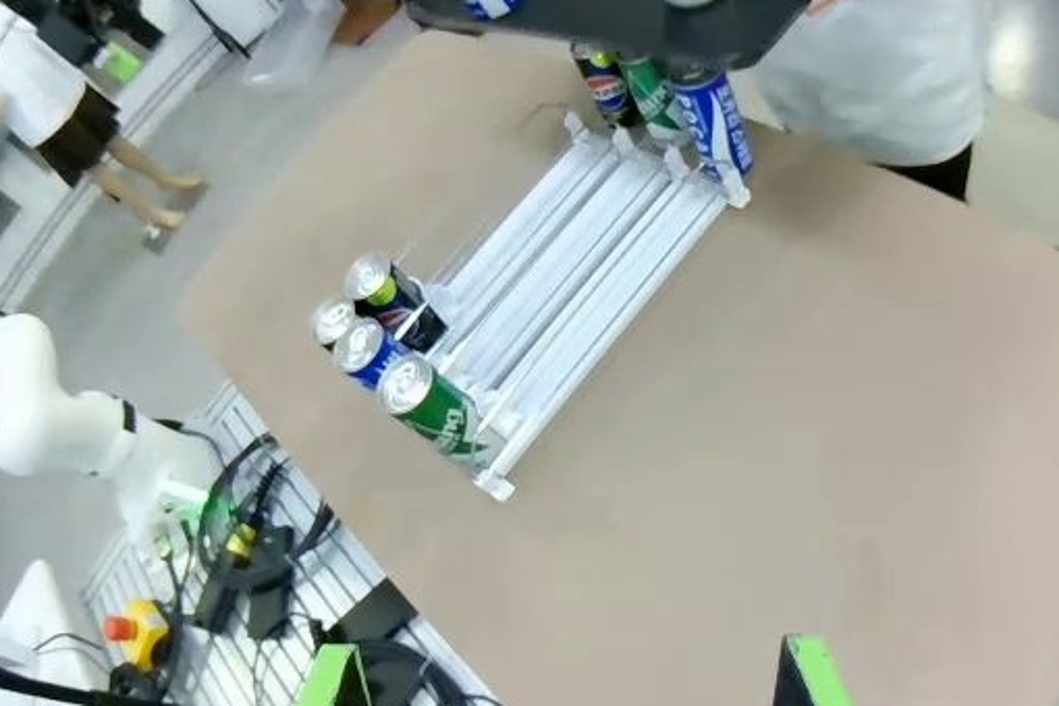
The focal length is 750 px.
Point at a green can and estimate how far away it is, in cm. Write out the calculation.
Pixel: (414, 391)
Edges: (421, 435), (460, 389)
Size in pixels = sqrt((460 - 421)**2 + (435 - 389)**2) = 60 px
Real size ~ 4.9 cm
Depth = focal length * real size / size in pixels = 750 * 4.9 / 60 = 61.3 cm
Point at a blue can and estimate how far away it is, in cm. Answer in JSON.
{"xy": [704, 94], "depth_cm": 62.9}
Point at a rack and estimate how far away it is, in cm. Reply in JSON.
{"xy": [534, 302], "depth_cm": 74.8}
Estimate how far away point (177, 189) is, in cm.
302.4
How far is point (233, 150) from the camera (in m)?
3.090
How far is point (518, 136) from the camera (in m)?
0.879
